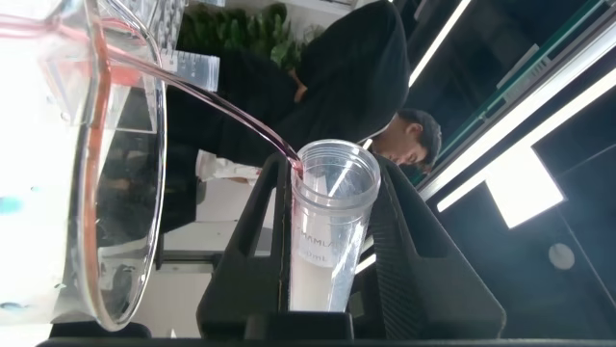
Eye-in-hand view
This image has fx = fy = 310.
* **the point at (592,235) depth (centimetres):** 266.8
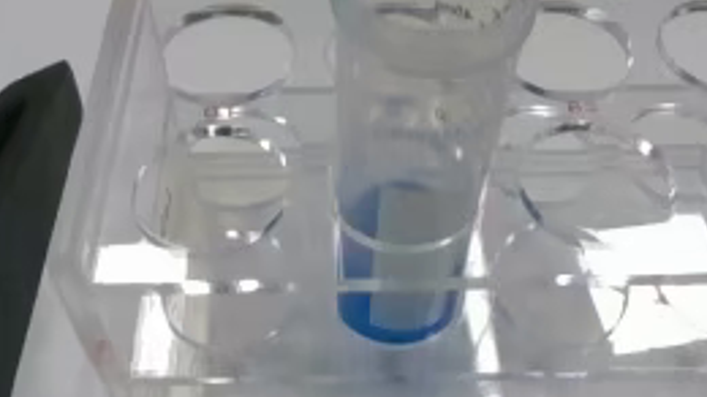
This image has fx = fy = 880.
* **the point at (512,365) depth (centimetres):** 21.2
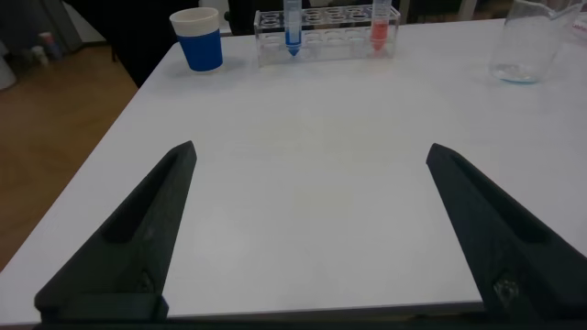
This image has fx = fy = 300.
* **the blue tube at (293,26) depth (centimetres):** 47.8
